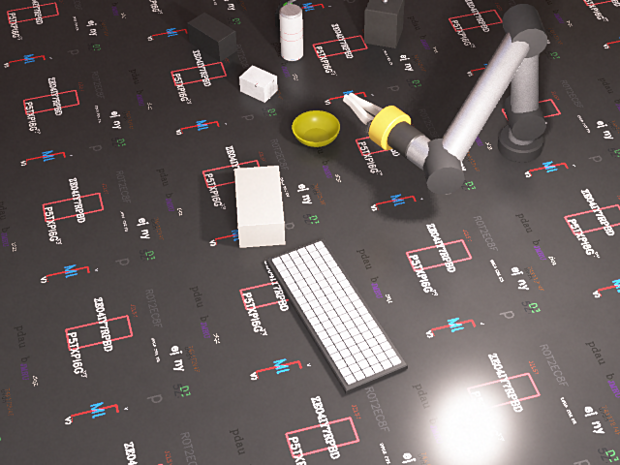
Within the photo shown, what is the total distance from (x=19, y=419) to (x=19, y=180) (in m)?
0.623

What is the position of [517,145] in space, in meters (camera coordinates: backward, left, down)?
(-2.602, -0.451, -0.188)

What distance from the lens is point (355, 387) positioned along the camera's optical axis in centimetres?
221.2

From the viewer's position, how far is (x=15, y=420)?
2.186m

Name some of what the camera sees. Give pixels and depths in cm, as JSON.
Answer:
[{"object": "keyboard", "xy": [336, 316], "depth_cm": 231.8}]

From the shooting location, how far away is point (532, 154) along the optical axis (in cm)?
260.0

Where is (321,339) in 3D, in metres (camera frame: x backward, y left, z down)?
(-2.279, -0.021, 0.204)

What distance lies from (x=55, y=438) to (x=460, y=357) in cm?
76.3

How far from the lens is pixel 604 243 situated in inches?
96.64

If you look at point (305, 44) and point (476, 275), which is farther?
point (305, 44)

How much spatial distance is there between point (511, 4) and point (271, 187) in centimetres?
90.9

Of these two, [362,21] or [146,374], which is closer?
[146,374]

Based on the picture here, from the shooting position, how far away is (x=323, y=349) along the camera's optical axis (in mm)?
2268

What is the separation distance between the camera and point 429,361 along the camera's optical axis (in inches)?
89.04

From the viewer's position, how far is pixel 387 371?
2.231m

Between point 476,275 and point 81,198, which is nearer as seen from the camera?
point 476,275

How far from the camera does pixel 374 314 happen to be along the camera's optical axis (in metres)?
2.340

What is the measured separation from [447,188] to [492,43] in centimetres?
69.2
